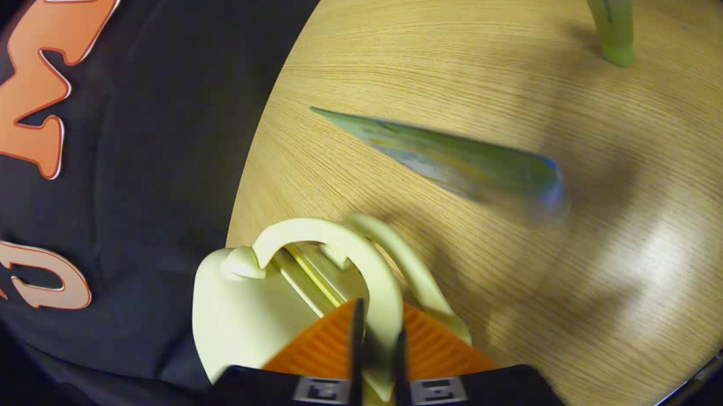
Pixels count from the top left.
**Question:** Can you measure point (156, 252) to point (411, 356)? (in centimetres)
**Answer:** About 65.6 centimetres, straight-line.

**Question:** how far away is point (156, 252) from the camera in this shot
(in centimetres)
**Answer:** 51.3 centimetres from the camera.

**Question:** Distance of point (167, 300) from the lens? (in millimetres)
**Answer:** Roughly 577 millimetres.

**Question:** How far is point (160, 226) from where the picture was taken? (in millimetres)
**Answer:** It's 499 millimetres away.

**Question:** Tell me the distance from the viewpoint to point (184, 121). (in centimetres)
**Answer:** The depth is 43.4 centimetres.

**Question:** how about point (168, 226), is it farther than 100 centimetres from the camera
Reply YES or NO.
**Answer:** NO

